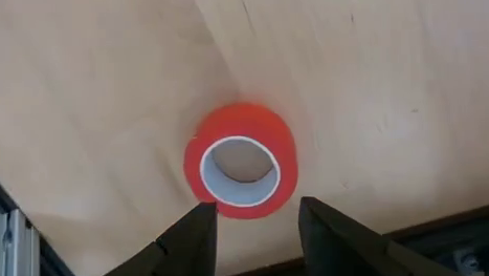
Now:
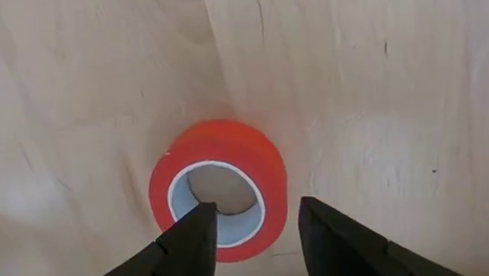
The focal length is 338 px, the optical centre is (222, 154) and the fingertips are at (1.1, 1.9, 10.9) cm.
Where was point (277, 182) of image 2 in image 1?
[286, 146]
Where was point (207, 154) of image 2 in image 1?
[226, 133]
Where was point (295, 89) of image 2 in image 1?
[287, 67]
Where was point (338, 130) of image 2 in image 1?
[329, 93]
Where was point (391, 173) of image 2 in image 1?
[379, 120]
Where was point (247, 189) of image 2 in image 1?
[263, 155]
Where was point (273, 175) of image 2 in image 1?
[283, 141]
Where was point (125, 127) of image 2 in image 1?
[155, 125]
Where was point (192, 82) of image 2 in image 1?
[203, 76]
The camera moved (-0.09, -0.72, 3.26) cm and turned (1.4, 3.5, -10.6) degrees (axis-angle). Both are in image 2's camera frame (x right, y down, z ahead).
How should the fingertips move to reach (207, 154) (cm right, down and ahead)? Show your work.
In image 1: (226, 133)
Lens distortion: small
With the camera's turn undone = (226, 133) rotated by (-1.4, -3.5, 10.6) degrees = (208, 140)
Disparity in y = 140 − 154 = -14 px
Pixels from centre = 140 − 154 = -14 px
Depth = (focal length × move down − pixels from centre × move ahead) / disparity = (338 × (-0.72) − (-14) × 3.26) / (-14) = (-243.36 − (-45.64)) / (-14) = -197.72 / (-14) = 14.1 cm
Right of the camera = (x − centre x) × depth / focal length = (207 − 222) × 14.1 / 338 = -0.6 cm
Down from the camera = (y − centre y) × depth / focal length = (154 − 154) × 14.1 / 338 = 0.0 cm
Offset = (right, down, depth) − fingertips = (-0.6, 0.0, 14.1) − (1.1, 1.9, 10.9) = (-1.7, -1.9, 3.2) cm
If I closed now, would that point be between the fingertips? no
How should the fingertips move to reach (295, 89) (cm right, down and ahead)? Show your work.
In image 1: (287, 67)
Lens distortion: small
With the camera's turn undone = (287, 67) rotated by (-1.4, -3.5, 10.6) degrees = (279, 88)
Disparity in x = 279 − 295 = -16 px
Pixels from centre = 279 − 222 = 57 px
Depth = (focal length × move right − pixels from centre × move ahead) / disparity = (338 × (-0.09) − 57 × 3.26) / (-16) = (-30.42 − 185.82) / (-16) = -216.24 / (-16) = 13.5 cm
Right of the camera = (x − centre x) × depth / focal length = (295 − 222) × 13.5 / 338 = 2.9 cm
Down from the camera = (y − centre y) × depth / focal length = (89 − 154) × 13.5 / 338 = -2.6 cm
Offset = (right, down, depth) − fingertips = (2.9, -2.6, 13.5) − (1.1, 1.9, 10.9) = (1.8, -4.5, 2.6) cm
If I closed now, would that point be between the fingertips? no
